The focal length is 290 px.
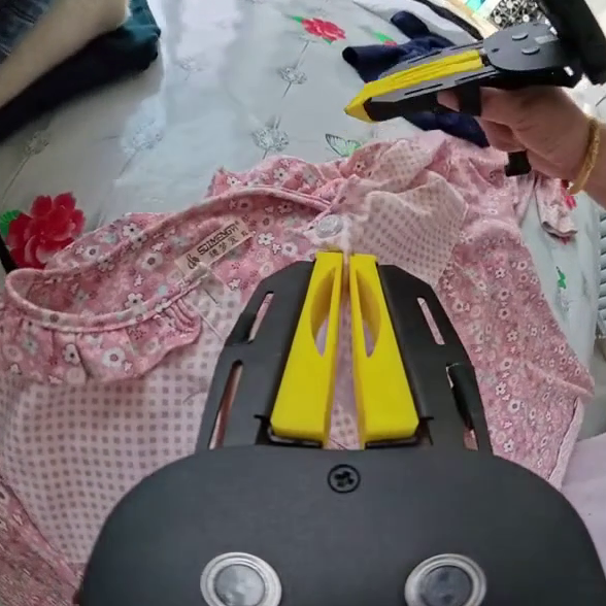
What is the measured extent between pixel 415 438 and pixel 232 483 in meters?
0.043

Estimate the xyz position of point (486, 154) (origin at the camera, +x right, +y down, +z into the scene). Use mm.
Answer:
(299, -239, 368)

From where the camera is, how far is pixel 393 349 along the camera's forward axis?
80mm

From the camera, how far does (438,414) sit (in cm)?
6.4

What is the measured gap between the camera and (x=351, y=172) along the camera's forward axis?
0.829 feet

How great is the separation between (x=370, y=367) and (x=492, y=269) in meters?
0.298

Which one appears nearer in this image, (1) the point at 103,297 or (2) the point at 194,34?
(1) the point at 103,297

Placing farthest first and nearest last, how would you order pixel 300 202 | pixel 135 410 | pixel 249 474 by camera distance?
pixel 300 202 → pixel 135 410 → pixel 249 474

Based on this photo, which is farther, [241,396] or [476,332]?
[476,332]

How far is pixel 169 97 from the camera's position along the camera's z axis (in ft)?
0.842

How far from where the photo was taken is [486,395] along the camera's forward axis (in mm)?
260

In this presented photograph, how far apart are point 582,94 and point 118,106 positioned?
2.047 m

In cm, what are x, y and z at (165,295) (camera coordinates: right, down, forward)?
(-10.3, -0.3, 20.7)

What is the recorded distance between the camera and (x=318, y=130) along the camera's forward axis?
0.296 meters

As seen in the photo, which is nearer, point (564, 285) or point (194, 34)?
point (194, 34)

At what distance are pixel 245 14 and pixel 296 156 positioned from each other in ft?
1.089

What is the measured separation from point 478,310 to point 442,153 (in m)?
0.206

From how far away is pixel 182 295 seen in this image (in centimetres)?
20.9

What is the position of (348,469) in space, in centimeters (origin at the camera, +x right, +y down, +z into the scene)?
(0.8, 3.4, 5.4)

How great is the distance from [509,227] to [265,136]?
0.332 m

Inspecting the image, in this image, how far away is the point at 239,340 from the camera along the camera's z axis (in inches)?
3.42

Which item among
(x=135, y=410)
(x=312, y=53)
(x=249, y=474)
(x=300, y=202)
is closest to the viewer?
(x=249, y=474)

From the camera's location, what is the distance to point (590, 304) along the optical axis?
38.9 centimetres
